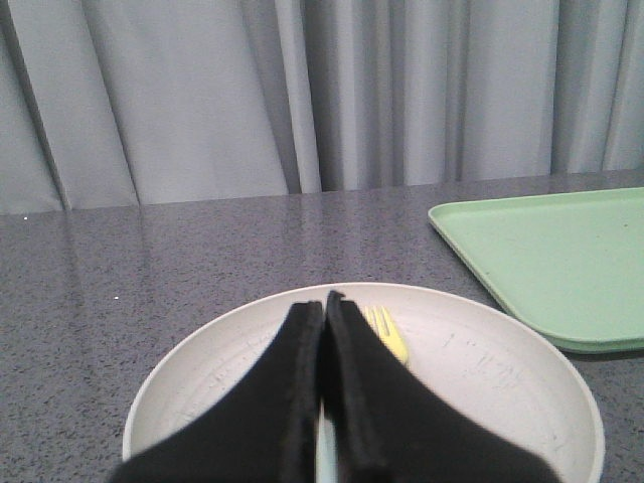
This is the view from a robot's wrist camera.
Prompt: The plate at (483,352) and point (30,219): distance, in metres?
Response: 0.566 metres.

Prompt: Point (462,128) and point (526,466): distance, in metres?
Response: 0.636 metres.

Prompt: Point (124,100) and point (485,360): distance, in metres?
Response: 0.522 metres.

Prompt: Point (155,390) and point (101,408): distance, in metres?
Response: 0.050 metres.

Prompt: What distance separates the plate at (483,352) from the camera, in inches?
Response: 10.7 inches.

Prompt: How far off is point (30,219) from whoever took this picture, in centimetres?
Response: 61.1 centimetres.

